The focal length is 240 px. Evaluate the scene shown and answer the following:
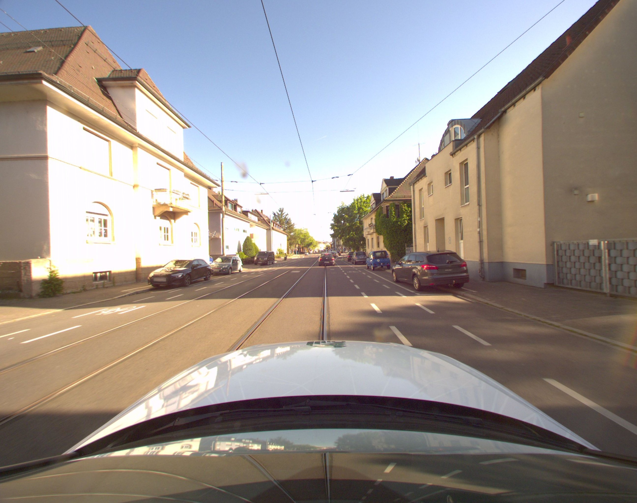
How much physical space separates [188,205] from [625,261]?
939 inches

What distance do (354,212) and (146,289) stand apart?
36341mm

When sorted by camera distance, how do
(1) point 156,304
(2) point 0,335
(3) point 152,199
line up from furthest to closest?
(3) point 152,199, (1) point 156,304, (2) point 0,335

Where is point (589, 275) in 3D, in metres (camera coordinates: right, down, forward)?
(7.90, 0.74, 7.07)

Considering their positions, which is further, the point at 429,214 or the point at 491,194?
the point at 429,214

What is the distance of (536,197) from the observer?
8499 millimetres

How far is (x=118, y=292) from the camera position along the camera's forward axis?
11049 mm

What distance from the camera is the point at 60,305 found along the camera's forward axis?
8576 millimetres

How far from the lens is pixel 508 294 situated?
755 cm

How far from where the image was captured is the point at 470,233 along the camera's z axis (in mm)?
11393

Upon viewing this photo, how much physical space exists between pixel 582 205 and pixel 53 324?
16387 mm

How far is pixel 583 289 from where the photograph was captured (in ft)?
24.8

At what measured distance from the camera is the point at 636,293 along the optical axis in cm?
571

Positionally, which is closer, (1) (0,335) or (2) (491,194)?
(1) (0,335)

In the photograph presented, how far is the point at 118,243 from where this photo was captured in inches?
515

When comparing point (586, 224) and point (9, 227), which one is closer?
point (586, 224)

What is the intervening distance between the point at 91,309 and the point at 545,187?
15839 millimetres

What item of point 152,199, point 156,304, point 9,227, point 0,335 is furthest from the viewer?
point 152,199

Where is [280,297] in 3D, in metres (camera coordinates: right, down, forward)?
(-1.47, 1.61, 8.27)

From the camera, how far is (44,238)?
992cm

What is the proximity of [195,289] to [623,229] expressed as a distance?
664 inches

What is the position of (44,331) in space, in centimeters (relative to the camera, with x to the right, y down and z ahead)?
(-633, 182, 542)

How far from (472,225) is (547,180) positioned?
3.30 metres
